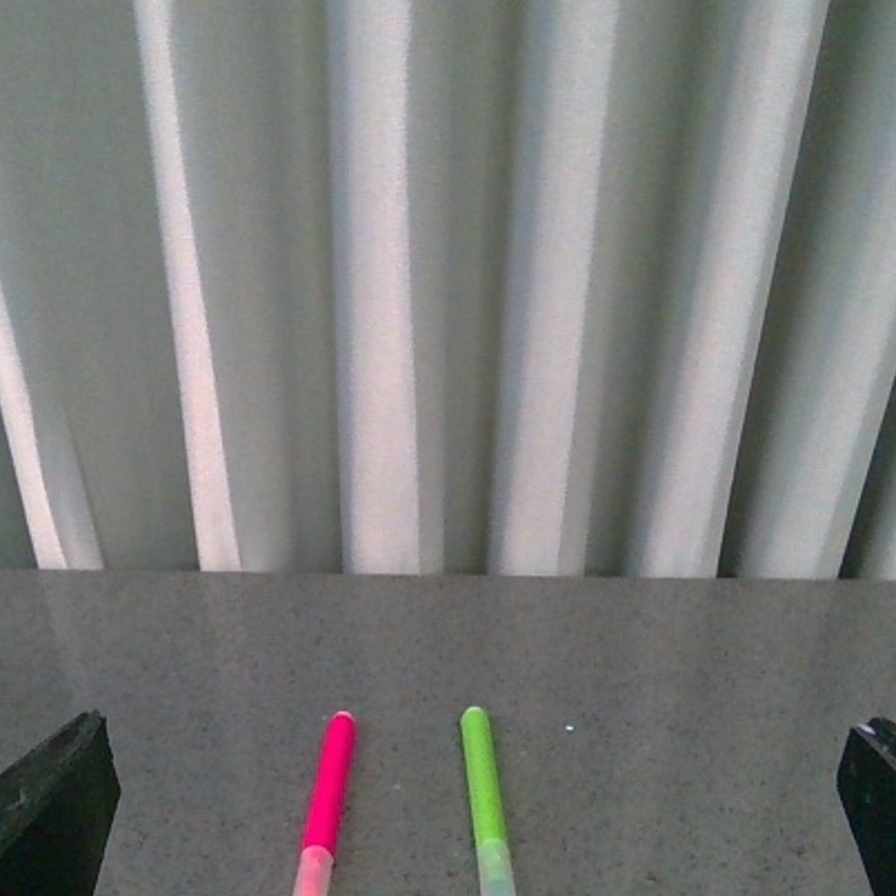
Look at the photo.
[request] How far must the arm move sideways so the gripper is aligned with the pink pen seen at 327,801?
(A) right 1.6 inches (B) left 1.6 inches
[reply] (B)
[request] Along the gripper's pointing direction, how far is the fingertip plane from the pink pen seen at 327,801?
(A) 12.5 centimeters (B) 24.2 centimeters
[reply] (B)
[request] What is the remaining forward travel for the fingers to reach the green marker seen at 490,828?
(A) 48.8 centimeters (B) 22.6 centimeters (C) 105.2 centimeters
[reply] (B)
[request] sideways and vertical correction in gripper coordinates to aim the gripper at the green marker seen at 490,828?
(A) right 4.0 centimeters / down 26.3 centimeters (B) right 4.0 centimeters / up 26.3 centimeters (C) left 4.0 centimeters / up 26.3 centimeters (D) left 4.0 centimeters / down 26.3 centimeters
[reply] (A)
